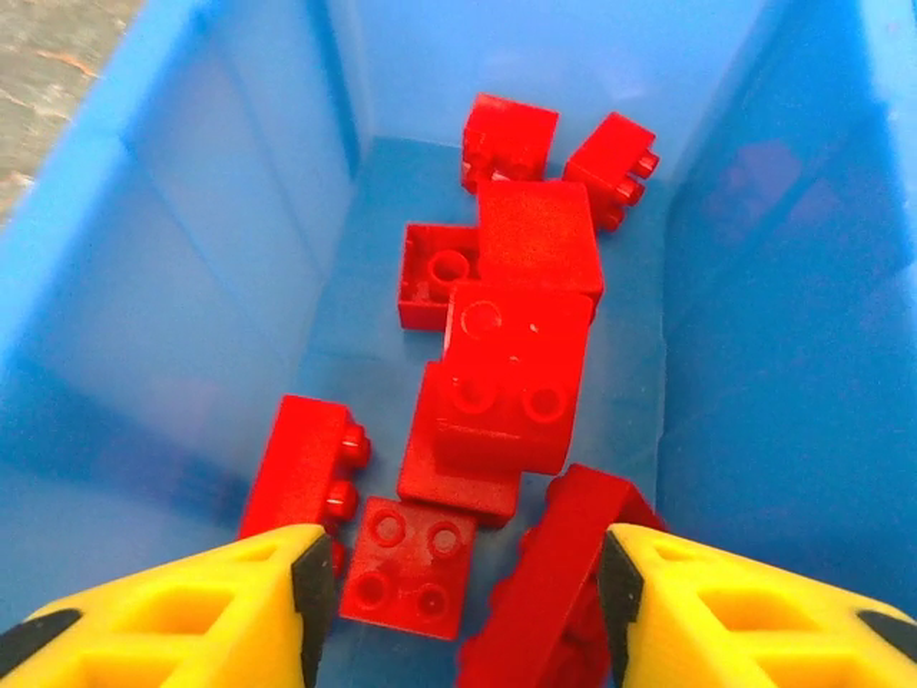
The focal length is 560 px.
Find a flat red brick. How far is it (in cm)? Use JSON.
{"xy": [406, 566], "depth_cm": 14.7}
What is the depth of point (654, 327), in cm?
20.2
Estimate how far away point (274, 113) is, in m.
0.148
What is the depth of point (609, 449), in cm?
18.2
